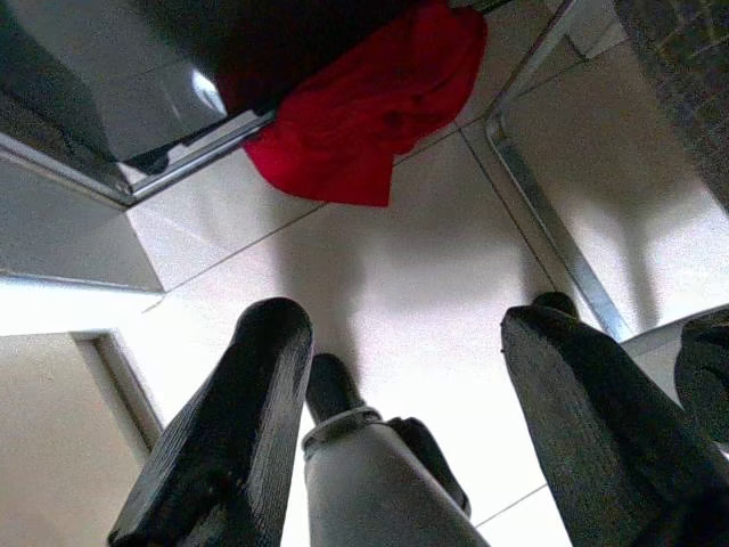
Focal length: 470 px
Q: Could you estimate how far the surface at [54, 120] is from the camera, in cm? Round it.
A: 49 cm
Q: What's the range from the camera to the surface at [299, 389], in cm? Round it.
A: 9 cm
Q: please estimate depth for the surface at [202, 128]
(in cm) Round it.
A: 63 cm
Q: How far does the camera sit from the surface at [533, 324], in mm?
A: 91 mm
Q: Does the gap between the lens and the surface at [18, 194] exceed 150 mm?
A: yes
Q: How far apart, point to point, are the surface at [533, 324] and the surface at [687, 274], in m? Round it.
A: 0.68 m
